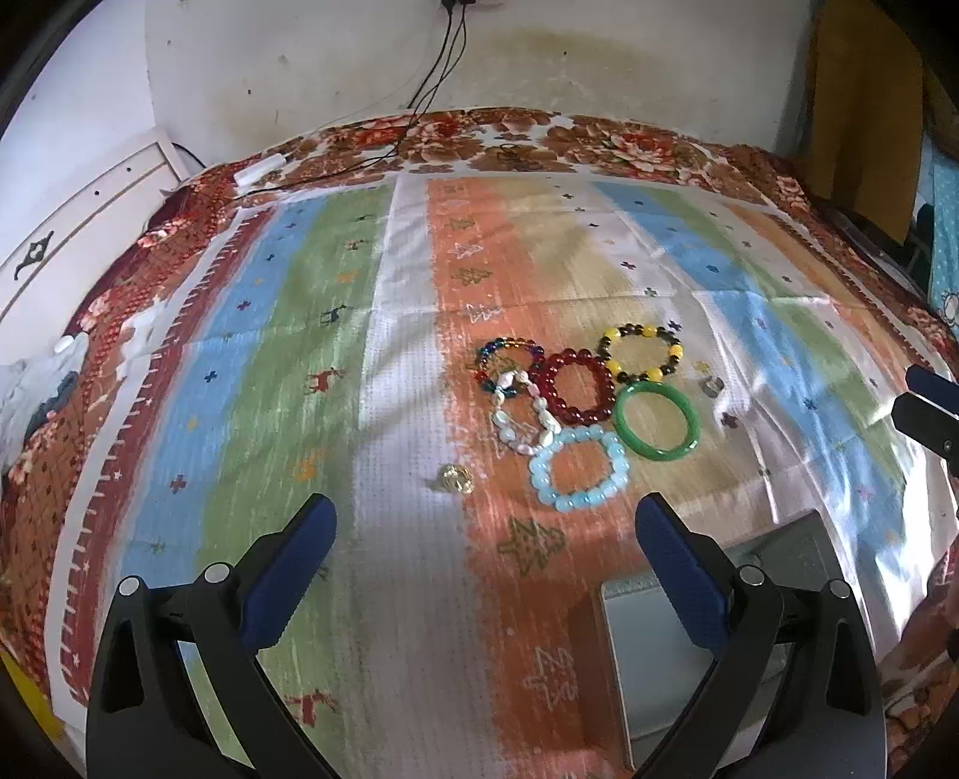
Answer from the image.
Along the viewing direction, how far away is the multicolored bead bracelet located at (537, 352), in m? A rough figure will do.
0.31 m.
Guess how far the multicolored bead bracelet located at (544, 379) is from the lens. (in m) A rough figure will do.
0.29 m.
